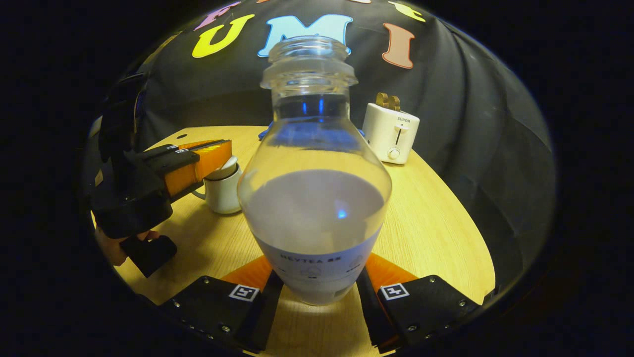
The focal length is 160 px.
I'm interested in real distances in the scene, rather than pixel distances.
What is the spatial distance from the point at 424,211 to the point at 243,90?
0.684m

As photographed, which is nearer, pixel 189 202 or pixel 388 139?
pixel 189 202

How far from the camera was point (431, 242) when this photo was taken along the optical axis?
7.16 inches

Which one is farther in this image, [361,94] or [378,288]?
[361,94]

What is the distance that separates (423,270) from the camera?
0.142 m

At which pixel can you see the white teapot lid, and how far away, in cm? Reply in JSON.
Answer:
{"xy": [222, 171], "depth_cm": 17.2}

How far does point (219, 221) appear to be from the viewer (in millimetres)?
191

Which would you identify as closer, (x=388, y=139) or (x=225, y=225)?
(x=225, y=225)

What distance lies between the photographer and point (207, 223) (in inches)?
7.23

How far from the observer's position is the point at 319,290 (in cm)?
8.2

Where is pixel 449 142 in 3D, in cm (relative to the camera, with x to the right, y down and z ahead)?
(51.8, -18.3, 44.3)

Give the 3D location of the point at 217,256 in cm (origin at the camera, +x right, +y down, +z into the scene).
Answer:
(-12.7, 10.4, 14.6)

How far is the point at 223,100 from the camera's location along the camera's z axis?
0.463m

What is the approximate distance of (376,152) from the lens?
360 millimetres

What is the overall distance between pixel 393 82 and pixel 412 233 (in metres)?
0.531

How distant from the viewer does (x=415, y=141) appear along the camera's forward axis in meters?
0.499

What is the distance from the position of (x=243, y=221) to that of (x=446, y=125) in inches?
28.06

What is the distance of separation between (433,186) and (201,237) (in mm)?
465
